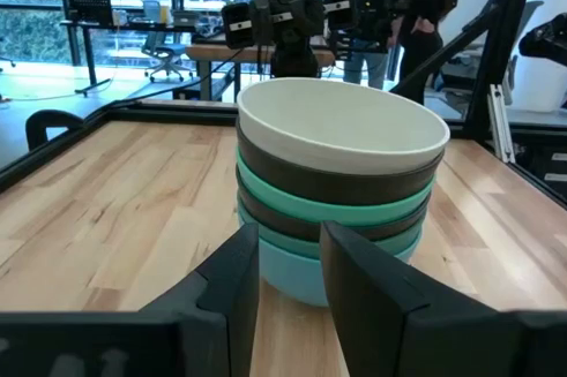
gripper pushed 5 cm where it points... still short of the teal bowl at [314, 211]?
yes
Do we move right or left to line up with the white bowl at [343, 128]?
Should be right.
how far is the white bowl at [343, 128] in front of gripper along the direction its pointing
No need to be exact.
I'd say 23 cm.
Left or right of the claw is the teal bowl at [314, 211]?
Easy: right.
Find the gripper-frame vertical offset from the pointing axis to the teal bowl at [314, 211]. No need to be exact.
The gripper should go 5 cm down.
